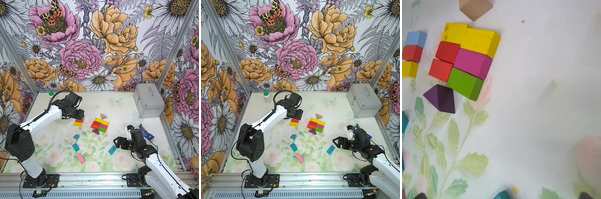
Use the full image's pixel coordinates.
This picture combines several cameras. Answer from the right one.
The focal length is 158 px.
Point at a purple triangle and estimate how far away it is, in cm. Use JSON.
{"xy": [441, 99], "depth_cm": 24.2}
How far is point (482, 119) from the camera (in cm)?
22.0
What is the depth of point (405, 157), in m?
0.33
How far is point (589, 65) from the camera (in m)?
0.15
